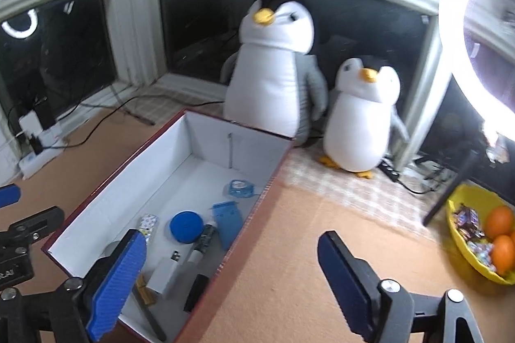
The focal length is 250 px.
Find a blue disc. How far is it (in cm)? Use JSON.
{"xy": [187, 224], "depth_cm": 35.1}
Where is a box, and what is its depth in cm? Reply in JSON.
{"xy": [185, 167], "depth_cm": 45.2}
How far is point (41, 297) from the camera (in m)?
0.064
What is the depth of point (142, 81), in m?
0.700
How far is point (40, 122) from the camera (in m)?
0.453
